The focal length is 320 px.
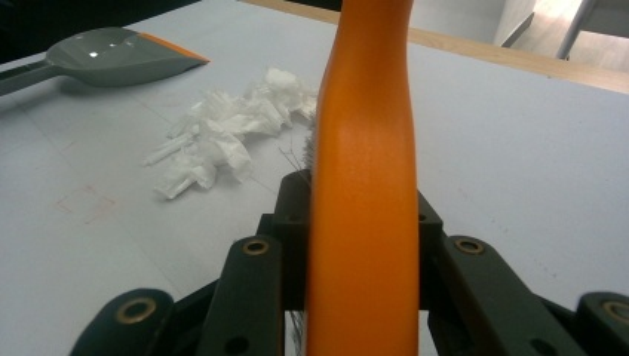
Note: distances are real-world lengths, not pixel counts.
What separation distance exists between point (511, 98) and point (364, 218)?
1.046 ft

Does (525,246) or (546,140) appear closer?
(525,246)

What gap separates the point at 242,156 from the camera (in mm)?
253

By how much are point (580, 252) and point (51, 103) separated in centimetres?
51.0

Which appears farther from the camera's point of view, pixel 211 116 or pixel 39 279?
pixel 211 116

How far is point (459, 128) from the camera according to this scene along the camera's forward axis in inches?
11.32

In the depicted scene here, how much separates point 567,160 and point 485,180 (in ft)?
0.233

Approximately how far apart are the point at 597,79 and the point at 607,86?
0.051 feet

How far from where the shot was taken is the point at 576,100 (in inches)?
12.10

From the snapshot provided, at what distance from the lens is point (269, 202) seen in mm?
240

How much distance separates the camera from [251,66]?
1.328 ft

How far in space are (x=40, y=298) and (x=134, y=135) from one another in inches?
6.47

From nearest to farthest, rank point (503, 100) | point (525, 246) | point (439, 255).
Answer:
1. point (439, 255)
2. point (525, 246)
3. point (503, 100)

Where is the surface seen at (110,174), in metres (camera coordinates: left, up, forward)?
(0.173, 0.003, 0.273)

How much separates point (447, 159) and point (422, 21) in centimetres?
172.1

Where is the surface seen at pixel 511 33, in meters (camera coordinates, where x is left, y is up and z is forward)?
(-1.074, 0.786, 1.743)

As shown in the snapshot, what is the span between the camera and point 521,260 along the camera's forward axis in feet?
0.633

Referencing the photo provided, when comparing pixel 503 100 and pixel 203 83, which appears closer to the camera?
pixel 503 100

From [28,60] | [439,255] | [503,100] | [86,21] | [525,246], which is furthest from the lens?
[86,21]

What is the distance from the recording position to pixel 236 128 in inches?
10.61

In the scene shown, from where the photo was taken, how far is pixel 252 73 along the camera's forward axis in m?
0.390

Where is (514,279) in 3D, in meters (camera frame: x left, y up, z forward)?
(-0.039, -0.020, 0.062)

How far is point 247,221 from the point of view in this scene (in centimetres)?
22.8
